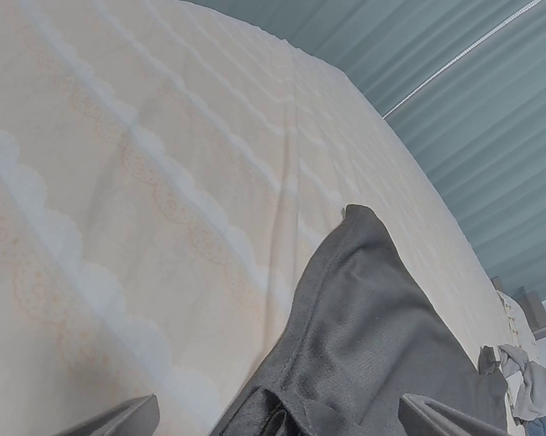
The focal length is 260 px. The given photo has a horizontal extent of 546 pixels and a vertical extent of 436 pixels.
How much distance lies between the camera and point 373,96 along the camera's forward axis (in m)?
1.446

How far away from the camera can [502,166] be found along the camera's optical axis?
123.6cm

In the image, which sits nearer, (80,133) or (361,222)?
(80,133)

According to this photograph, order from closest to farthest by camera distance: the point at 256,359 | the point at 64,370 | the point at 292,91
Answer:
the point at 64,370 → the point at 256,359 → the point at 292,91

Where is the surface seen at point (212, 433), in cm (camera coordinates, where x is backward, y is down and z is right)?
(-8.1, 8.5, -2.5)

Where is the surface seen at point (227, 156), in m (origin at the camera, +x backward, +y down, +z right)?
(-0.195, -0.046, -0.033)

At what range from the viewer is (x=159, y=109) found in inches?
7.02

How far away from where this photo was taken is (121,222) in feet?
0.369

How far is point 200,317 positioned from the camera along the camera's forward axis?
0.362 feet

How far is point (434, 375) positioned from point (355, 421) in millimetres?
147

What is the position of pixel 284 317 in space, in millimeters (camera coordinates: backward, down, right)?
(-139, 55, 7)

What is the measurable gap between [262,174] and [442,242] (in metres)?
0.543

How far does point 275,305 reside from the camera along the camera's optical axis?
14.1cm

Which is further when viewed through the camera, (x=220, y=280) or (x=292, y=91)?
(x=292, y=91)

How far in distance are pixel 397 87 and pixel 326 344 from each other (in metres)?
1.625

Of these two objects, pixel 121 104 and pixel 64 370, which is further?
pixel 121 104

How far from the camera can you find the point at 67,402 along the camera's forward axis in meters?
0.059

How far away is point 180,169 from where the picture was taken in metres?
0.157

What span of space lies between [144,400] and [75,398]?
0.082 feet

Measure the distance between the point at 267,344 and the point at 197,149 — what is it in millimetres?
133

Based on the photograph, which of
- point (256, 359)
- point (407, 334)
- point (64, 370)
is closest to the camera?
point (64, 370)

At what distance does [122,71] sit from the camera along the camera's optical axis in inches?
7.01

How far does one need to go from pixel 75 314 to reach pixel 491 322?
0.965m
